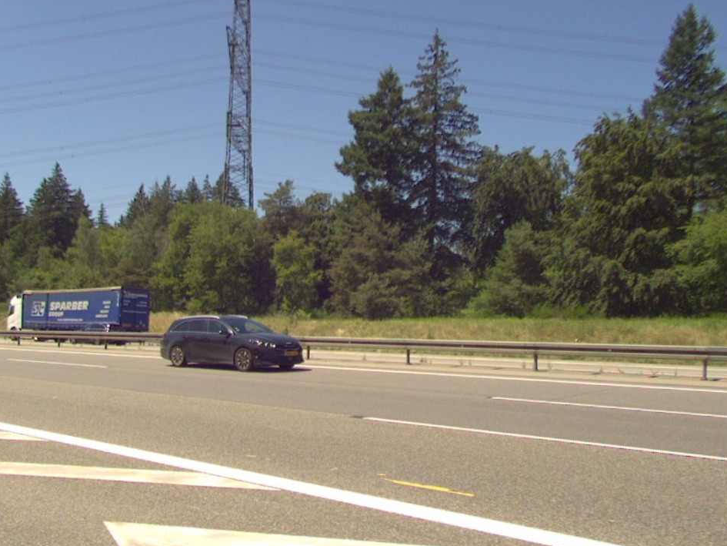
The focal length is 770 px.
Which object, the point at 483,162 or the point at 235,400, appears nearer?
the point at 235,400

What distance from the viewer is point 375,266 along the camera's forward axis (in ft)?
244

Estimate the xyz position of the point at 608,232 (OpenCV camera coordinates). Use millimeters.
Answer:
(18869, -2993, 63653)

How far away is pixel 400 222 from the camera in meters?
79.2

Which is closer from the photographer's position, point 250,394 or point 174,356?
point 250,394

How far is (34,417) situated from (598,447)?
842cm

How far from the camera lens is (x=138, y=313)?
165ft

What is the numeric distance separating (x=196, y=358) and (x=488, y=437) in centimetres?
1331

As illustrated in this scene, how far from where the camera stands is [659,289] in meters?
59.8

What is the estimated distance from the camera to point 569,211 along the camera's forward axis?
221ft

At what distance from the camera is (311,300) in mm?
77078

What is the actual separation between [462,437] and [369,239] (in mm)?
63860

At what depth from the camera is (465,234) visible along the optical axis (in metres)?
82.3

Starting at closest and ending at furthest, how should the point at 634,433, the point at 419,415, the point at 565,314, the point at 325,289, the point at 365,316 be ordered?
the point at 634,433, the point at 419,415, the point at 565,314, the point at 365,316, the point at 325,289

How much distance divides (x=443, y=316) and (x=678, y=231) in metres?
20.5

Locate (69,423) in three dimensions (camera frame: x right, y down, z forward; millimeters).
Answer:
(-4400, 2189, 10953)

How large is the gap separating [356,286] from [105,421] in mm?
64494

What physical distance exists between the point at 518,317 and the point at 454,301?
11124 mm

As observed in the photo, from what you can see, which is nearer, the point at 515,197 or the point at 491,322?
the point at 491,322

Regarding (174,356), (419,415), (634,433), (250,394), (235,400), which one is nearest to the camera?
(634,433)

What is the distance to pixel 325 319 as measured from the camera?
256 feet

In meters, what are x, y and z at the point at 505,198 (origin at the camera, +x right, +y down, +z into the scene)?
(13.79, -7.18, 79.54)

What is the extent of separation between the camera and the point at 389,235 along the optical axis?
78.7 meters
